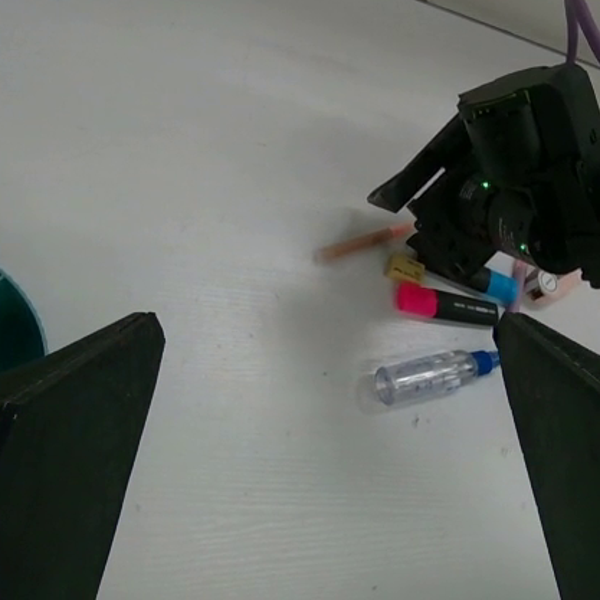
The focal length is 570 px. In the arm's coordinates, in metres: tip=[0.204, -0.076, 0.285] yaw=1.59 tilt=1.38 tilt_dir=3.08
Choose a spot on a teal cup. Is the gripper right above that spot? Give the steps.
Teal cup: at (23, 314)
Going straight down, the gripper lands at: (181, 460)
Gap right in the picture ≈ -0.104 m
Gap up in the picture ≈ 0.061 m
Picture right, in the arm's axes = (cos(yaw), sin(yaw)) = (cos(1.59), sin(1.59)) = (-0.019, 1.000)
Picture up, in the arm's axes = (-sin(yaw), cos(yaw)) = (-1.000, -0.019)
Move = gap right * picture right + gap up * picture up = -0.104 * (-0.019, 1.000) + 0.061 * (-1.000, -0.019) = (-0.059, -0.105) m
New position = tip + move = (0.204, -0.076) + (-0.059, -0.105) = (0.145, -0.181) m
Distance to move = sqrt((-0.059)^2 + (-0.105)^2) = 0.120 m
Lined up (within 0.02 m)? 0.120 >= 0.02, so no
